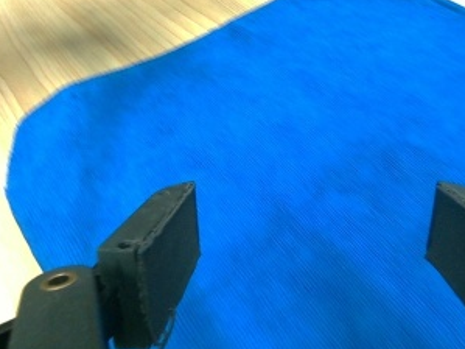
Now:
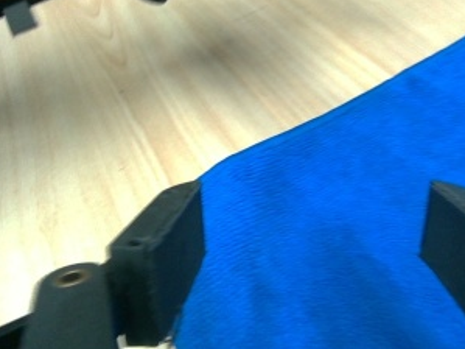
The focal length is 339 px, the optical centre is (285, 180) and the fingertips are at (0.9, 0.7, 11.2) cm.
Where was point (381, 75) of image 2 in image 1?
[209, 24]
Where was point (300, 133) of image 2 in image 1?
[138, 68]
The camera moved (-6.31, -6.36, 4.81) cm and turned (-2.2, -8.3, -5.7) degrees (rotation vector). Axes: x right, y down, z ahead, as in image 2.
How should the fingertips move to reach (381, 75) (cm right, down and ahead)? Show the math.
In image 1: (209, 24)
Lens distortion: small
Without the rotation = (209, 24) rotated by (2.2, 8.3, 5.7) degrees = (275, 7)
Disparity in x = 275 - 381 = -106 px
Pixels from centre = 275 - 285 = -10 px
Depth = (focal length * move right - pixels from centre * move ahead) / disparity = (339 * (-6.31) - (-10) * 4.81) / (-106) = (-2139.09 - (-48.1)) / (-106) = -2090.99 / (-106) = 19.7 cm
Right of the camera = (x - centre x) * depth / focal length = (381 - 285) * 19.7 / 339 = 5.6 cm
Down from the camera = (y - centre y) * depth / focal length = (75 - 180) * 19.7 / 339 = -6.1 cm
From the fingertips = (right, down, depth) - fingertips = (5.6, -6.1, 19.7) - (0.9, 0.7, 11.2) = (4.7, -6.8, 8.5) cm
Between the fingers? no
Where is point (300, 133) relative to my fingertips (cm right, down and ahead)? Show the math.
In image 1: (138, 68)
Lens distortion: small
Without the rotation = (138, 68) rotated by (2.2, 8.3, 5.7) degrees = (203, 48)
Disparity in x = 203 - 300 = -97 px
Pixels from centre = 203 - 285 = -82 px
Depth = (focal length * move right - pixels from centre * move ahead) / disparity = (339 * (-6.31) - (-82) * 4.81) / (-97) = (-2139.09 - (-394.42)) / (-97) = -1744.67 / (-97) = 18.0 cm
Right of the camera = (x - centre x) * depth / focal length = (300 - 285) * 18.0 / 339 = 0.8 cm
Down from the camera = (y - centre y) * depth / focal length = (133 - 180) * 18.0 / 339 = -2.5 cm
From the fingertips = (right, down, depth) - fingertips = (0.8, -2.5, 18.0) - (0.9, 0.7, 11.2) = (-0.1, -3.2, 6.8) cm
Between the fingers? no
